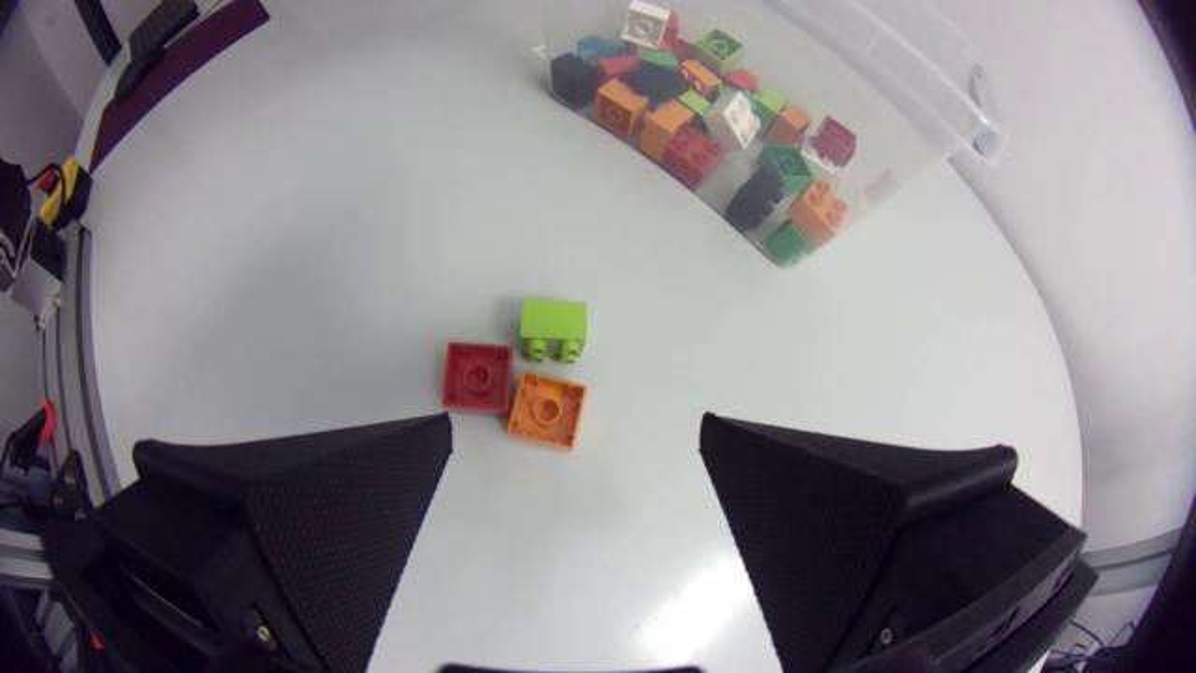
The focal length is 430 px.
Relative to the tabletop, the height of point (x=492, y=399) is 1.6 cm.
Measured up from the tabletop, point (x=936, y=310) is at 0.0 cm.
